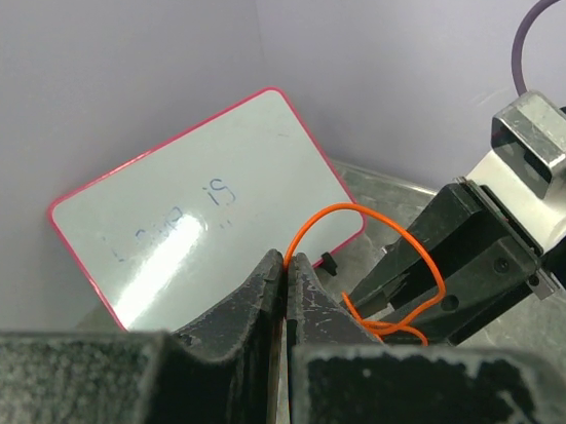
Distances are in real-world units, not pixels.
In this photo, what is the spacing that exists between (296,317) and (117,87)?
26.62 inches

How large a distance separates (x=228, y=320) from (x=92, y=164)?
2.196ft

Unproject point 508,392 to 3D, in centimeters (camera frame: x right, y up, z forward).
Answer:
(1.6, -1.3, 3.1)

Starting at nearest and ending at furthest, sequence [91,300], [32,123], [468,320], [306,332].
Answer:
1. [306,332]
2. [468,320]
3. [32,123]
4. [91,300]

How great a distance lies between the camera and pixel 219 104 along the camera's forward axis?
0.874 meters

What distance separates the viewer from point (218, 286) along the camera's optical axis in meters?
0.690

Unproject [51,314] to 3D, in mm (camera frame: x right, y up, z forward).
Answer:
(-361, -161, 711)

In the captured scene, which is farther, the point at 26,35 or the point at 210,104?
the point at 210,104

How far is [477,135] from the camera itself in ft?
2.587

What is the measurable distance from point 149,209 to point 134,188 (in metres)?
0.040

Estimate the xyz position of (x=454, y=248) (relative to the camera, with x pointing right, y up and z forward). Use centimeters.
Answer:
(9.6, -2.1, 24.2)

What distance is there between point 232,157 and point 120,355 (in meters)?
0.707

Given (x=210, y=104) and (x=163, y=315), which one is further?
(x=210, y=104)

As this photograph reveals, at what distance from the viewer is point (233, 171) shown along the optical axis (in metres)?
0.727

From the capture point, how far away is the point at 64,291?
28.23 inches

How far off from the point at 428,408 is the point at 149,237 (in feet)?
2.237

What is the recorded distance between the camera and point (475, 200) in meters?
0.232

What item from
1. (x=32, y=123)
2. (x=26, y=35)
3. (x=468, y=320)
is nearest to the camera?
(x=468, y=320)

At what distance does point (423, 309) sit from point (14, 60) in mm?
569

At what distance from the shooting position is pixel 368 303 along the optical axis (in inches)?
9.65

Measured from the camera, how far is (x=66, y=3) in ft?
1.914

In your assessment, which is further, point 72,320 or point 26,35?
point 72,320

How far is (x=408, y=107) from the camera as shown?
832 millimetres
